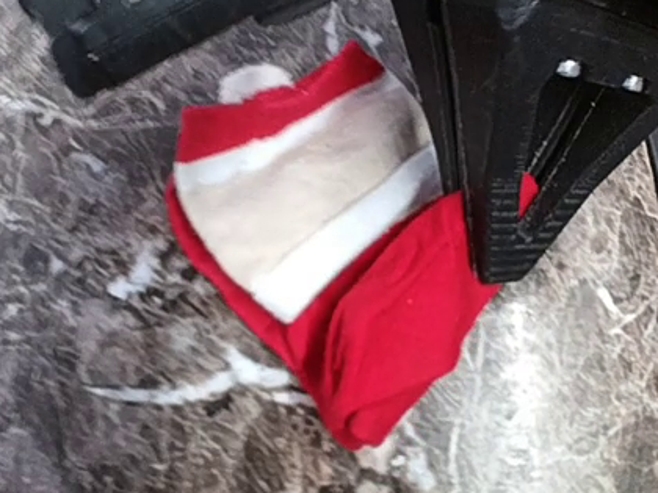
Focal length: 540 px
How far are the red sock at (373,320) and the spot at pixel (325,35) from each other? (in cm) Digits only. 11.8
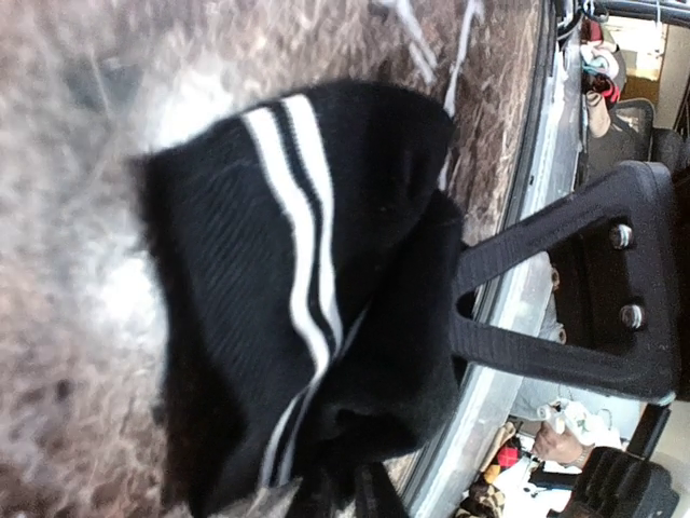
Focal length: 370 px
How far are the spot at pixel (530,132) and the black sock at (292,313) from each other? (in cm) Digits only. 22.1
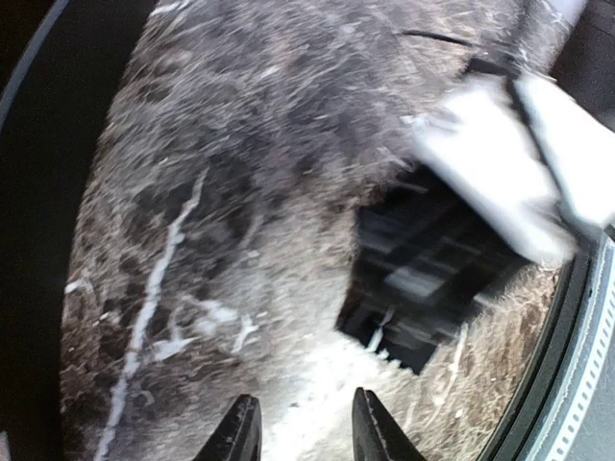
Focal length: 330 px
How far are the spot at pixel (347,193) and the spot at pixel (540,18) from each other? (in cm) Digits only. 42.0
